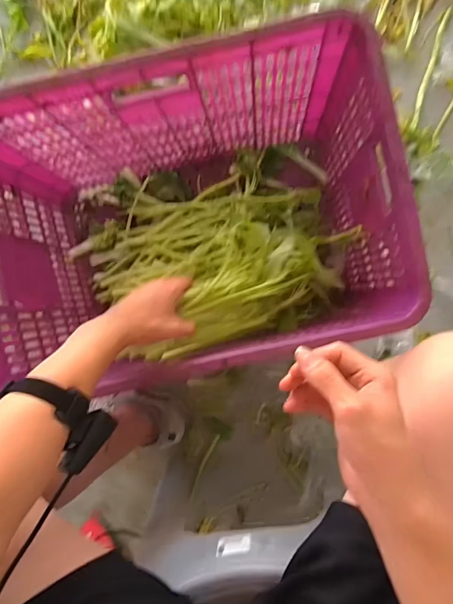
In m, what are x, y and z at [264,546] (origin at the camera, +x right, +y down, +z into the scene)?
(0.050, 0.315, 0.488)

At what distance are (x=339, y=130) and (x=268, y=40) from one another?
0.224 m

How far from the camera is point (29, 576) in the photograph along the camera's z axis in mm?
382

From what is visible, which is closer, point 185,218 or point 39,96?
point 39,96

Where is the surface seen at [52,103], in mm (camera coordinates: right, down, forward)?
(-231, -265, 563)

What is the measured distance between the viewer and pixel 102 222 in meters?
0.928

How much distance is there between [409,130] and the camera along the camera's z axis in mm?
842

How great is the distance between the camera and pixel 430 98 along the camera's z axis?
862 millimetres

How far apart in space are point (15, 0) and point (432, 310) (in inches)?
44.87

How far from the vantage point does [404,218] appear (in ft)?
1.652

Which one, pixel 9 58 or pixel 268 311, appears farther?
pixel 9 58

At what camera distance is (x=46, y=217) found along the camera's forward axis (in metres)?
0.818

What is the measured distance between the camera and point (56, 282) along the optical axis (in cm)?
77.4

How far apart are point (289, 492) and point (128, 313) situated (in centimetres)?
62.0

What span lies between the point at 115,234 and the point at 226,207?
0.266m

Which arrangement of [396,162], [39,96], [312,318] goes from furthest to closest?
[312,318], [39,96], [396,162]

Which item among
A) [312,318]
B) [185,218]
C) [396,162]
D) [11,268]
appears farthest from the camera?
[185,218]

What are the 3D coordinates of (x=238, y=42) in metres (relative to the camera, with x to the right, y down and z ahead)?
(0.018, -0.326, 0.513)

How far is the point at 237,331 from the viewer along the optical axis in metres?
0.644

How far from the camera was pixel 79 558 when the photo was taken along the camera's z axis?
1.383 feet

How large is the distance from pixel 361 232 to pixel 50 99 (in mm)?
508

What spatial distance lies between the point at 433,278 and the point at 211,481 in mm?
683

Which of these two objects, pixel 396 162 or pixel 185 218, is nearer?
pixel 396 162
